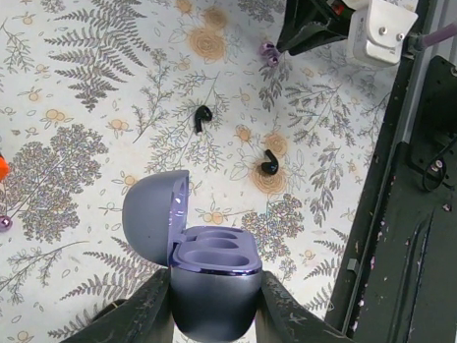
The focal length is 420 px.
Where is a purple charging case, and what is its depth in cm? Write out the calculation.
Position in the image: (210, 257)
Edges: (152, 175), (245, 331)
Size in pixels = sqrt((245 - 152)^2 + (331 - 175)^2) = 182 px
Actual size ≈ 5.4 cm
Depth = focal length * actual size / size in pixels = 420 * 5.4 / 182 = 12.5 cm
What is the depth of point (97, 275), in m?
0.36
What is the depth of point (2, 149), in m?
0.37
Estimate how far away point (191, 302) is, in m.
0.12
